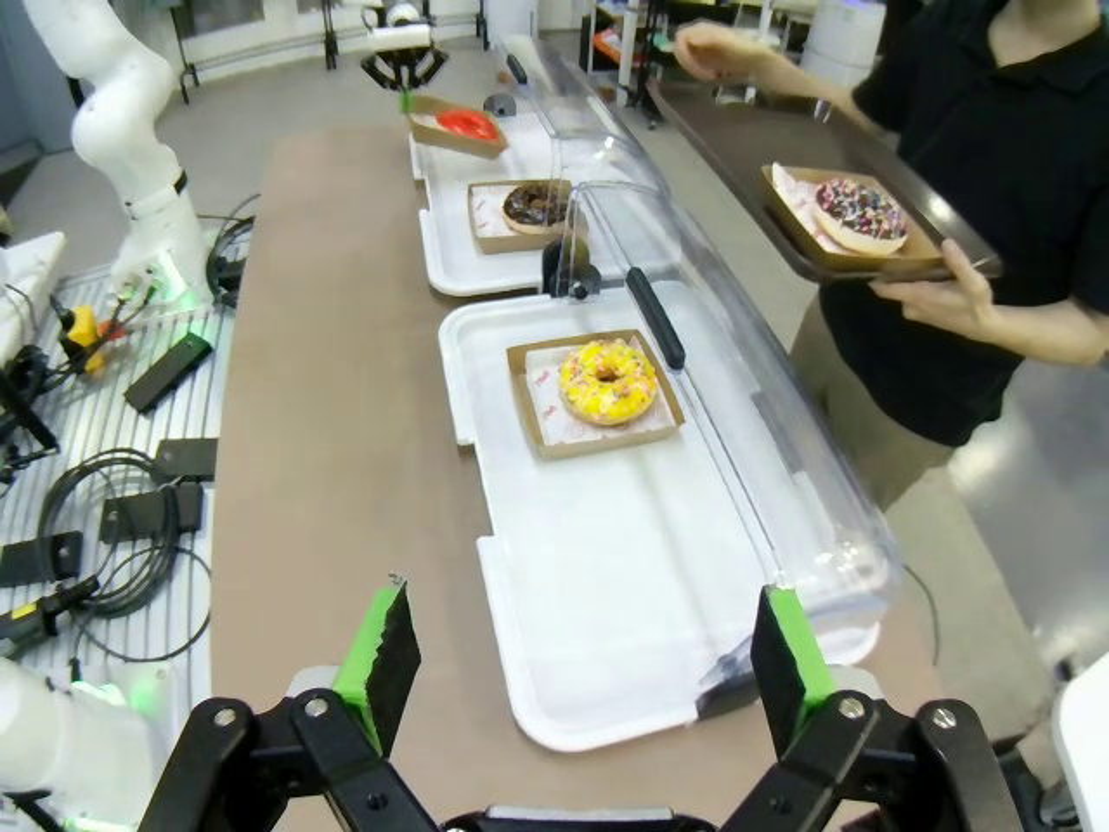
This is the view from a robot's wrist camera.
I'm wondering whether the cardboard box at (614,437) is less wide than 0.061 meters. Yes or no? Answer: no
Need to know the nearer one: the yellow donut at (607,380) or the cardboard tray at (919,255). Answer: The cardboard tray, I think.
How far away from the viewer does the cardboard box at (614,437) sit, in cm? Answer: It's 57.0 centimeters away.
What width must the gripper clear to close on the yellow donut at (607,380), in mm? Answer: My estimate is 93 millimeters.
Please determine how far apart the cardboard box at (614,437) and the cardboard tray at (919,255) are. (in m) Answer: Somewhere around 0.318 meters.
